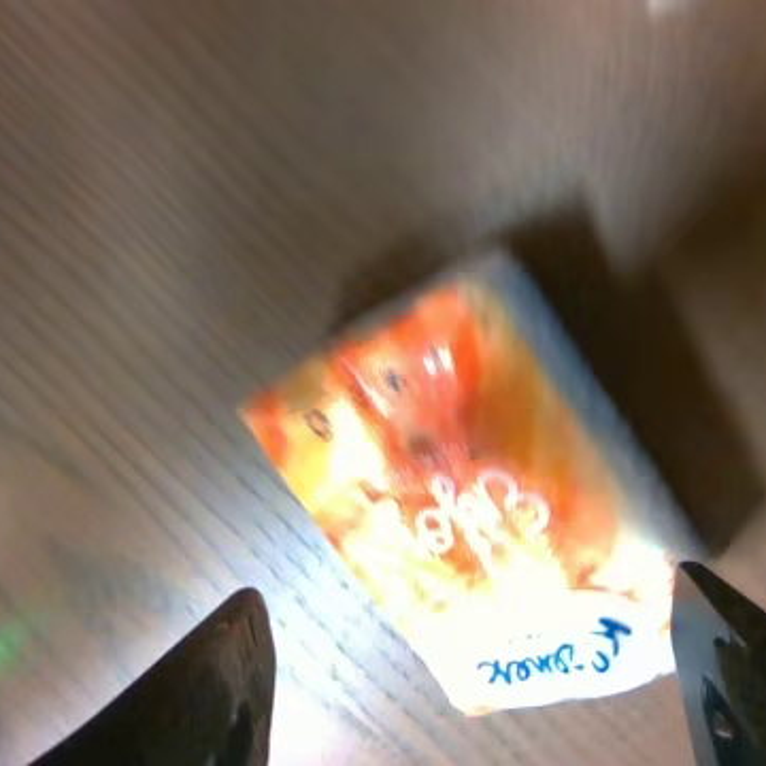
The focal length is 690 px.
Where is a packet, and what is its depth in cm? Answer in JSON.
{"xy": [460, 460], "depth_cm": 10.7}
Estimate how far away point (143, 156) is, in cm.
13.7
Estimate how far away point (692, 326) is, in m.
0.116
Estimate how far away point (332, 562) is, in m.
0.161
